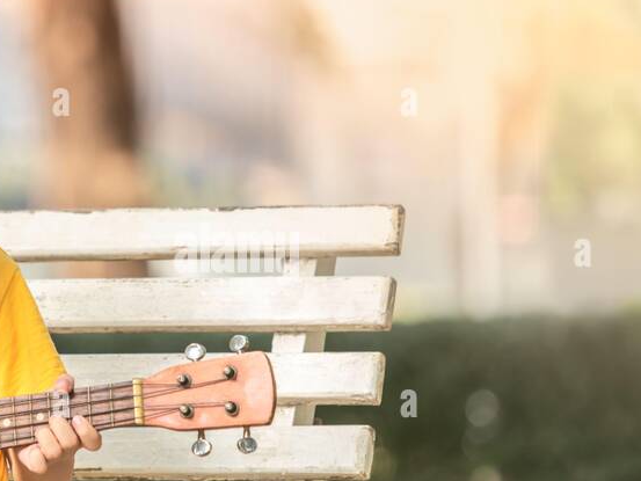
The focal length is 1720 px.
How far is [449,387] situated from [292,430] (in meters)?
3.98

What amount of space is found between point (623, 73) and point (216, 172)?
12.7 feet

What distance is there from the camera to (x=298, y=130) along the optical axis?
15.3 metres

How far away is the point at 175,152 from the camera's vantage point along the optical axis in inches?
594

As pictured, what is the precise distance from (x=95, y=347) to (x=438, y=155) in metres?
8.93

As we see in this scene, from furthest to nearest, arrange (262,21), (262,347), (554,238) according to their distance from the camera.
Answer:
(554,238), (262,21), (262,347)

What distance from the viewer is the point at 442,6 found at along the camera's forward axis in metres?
14.3

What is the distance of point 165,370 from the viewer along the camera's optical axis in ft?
9.01

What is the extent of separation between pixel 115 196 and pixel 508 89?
780cm

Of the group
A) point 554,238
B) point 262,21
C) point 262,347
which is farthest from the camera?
point 554,238

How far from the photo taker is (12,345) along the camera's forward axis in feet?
9.78

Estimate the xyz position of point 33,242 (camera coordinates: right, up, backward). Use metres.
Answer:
(-0.65, 0.00, -3.85)

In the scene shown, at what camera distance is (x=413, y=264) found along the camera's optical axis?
1723cm

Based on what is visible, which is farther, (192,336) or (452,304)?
(452,304)

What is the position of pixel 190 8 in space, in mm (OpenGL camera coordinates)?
(-1098, 1956, -14615)

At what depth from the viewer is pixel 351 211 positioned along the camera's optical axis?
12.1 feet

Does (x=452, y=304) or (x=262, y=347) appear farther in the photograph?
(x=452, y=304)

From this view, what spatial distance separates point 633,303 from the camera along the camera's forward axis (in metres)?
8.15

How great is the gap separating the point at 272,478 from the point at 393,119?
12124 millimetres

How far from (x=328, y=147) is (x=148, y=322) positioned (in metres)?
11.6

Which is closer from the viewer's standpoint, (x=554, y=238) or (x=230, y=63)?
(x=230, y=63)

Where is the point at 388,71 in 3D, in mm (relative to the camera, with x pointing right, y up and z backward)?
(581, 1442, -14833)

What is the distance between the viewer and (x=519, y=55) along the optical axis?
49.1ft
